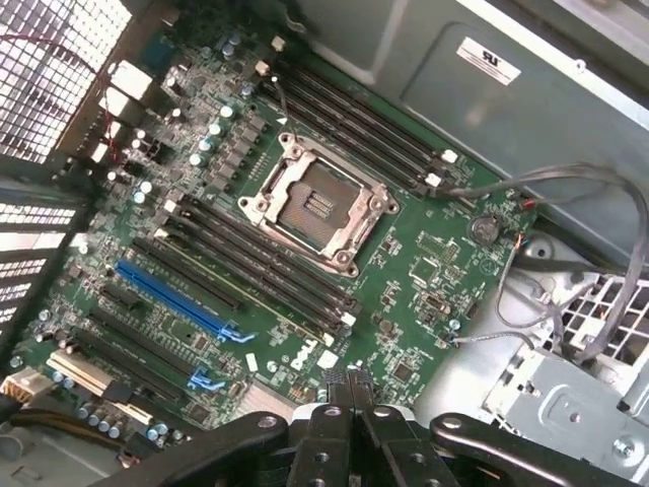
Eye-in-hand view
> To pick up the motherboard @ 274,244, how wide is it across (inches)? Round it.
11 in
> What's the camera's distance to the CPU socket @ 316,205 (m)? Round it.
0.29 m
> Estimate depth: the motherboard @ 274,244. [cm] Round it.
30 cm
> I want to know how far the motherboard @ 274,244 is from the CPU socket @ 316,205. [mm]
43 mm
